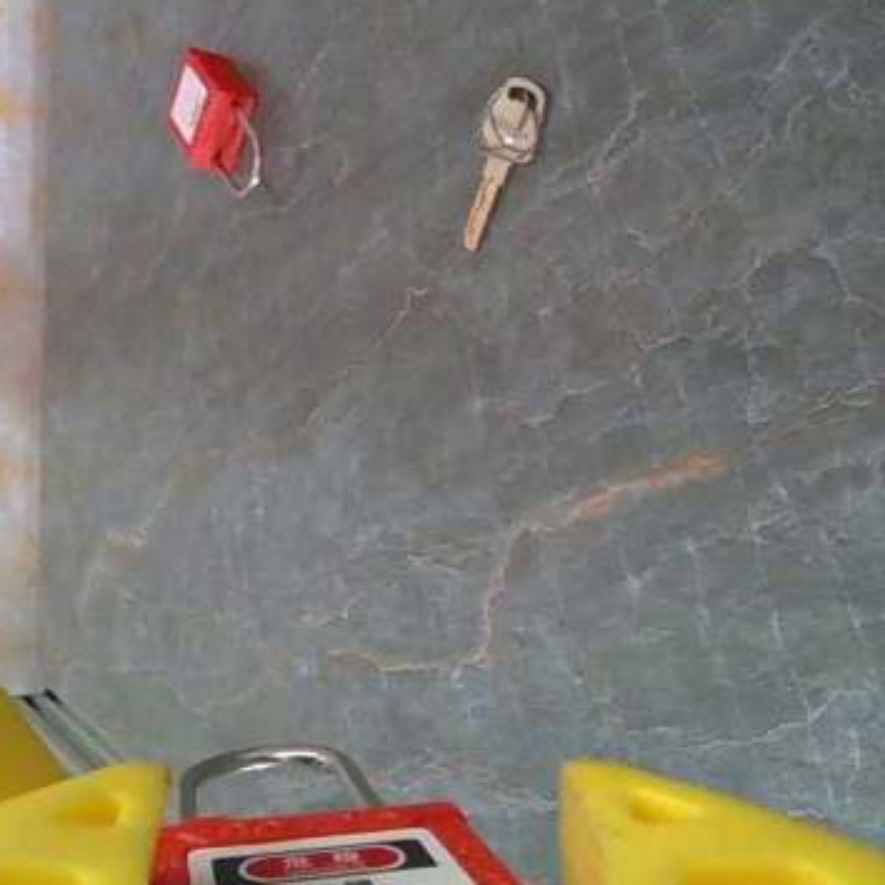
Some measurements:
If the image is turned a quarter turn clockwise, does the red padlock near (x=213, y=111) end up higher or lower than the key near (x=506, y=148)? Higher
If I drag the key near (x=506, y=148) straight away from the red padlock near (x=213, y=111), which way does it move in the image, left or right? Right
